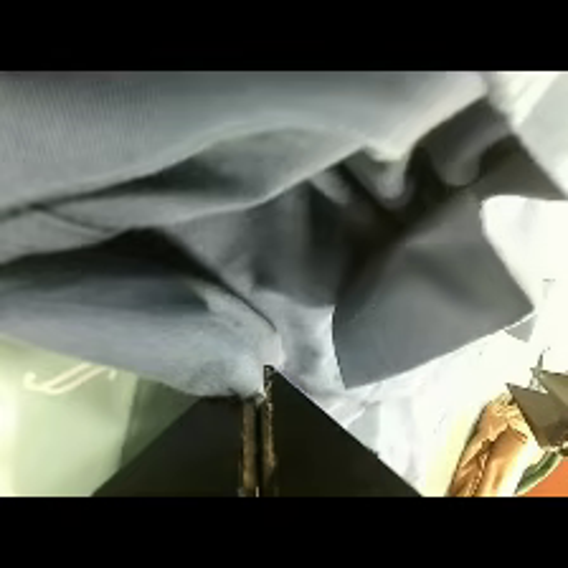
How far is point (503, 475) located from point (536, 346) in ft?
0.630

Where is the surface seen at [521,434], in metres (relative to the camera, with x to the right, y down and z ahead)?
(0.299, 0.164, 0.708)

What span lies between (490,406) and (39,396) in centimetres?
64.0

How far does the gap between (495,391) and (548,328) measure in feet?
0.596

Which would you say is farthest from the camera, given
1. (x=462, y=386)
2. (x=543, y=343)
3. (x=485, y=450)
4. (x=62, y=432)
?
(x=543, y=343)

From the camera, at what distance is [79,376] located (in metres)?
0.186

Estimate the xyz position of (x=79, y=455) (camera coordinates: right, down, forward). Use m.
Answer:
(-0.060, 0.053, 0.198)

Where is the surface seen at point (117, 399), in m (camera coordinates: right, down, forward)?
(-0.049, 0.035, 0.203)

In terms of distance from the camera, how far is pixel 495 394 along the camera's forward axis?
725mm

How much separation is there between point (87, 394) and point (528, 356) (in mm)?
734

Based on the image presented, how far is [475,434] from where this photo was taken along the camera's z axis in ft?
2.317

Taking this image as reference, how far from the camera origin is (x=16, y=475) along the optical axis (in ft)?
0.592

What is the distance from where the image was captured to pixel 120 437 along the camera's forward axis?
0.211 meters

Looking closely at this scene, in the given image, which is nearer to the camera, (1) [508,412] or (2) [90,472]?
(2) [90,472]

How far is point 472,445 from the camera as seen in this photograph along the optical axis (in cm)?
70.4

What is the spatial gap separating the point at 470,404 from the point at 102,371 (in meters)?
0.522

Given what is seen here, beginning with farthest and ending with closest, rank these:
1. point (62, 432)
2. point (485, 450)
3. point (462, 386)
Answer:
point (485, 450) > point (462, 386) > point (62, 432)

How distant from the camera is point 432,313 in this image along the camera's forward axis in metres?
0.222

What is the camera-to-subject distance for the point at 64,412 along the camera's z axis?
18.6 centimetres

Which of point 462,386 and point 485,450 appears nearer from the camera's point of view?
point 462,386

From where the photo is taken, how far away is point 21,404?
0.565 feet
